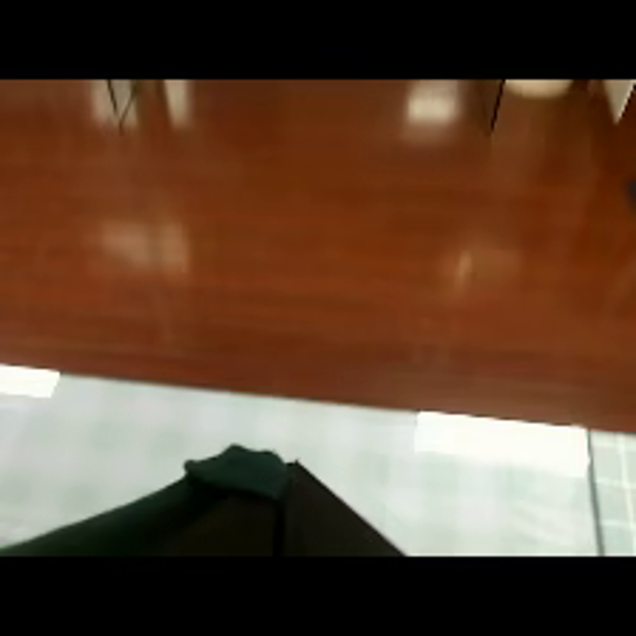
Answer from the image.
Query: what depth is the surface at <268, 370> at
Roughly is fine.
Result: The depth is 81 centimeters.
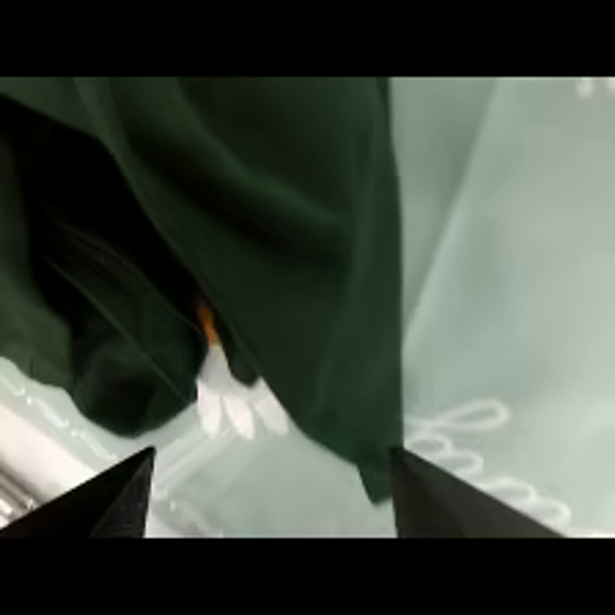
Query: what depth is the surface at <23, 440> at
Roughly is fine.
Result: The depth is 40 centimeters.
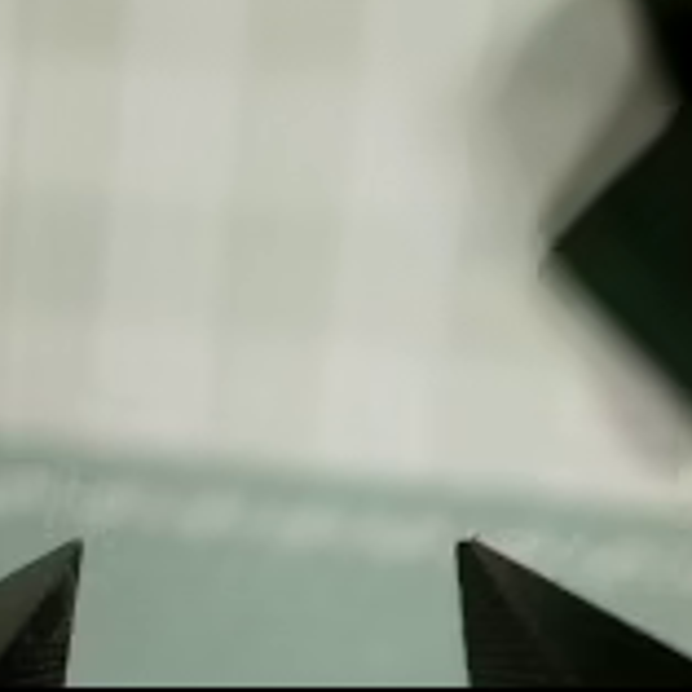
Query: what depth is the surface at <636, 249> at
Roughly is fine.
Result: The depth is 35 centimeters.
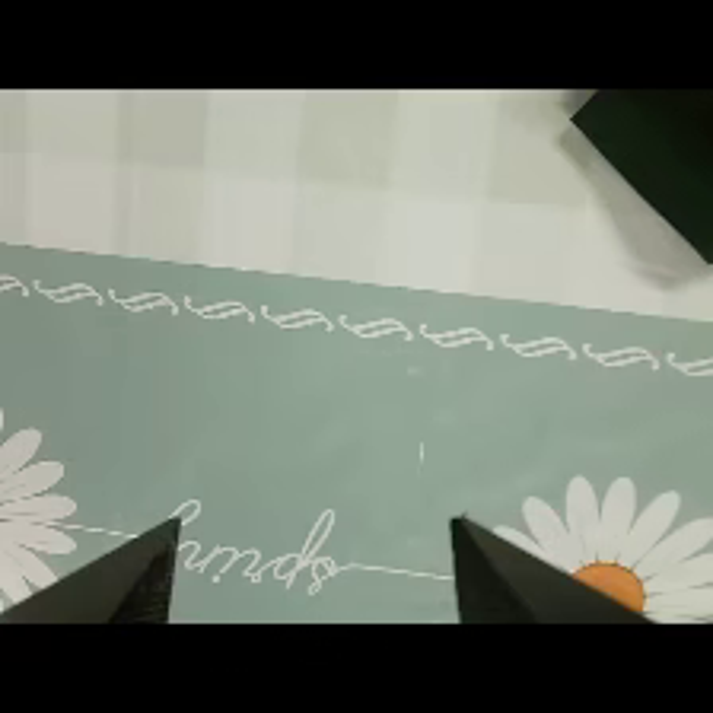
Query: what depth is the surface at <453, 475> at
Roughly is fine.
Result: The depth is 34 centimeters.
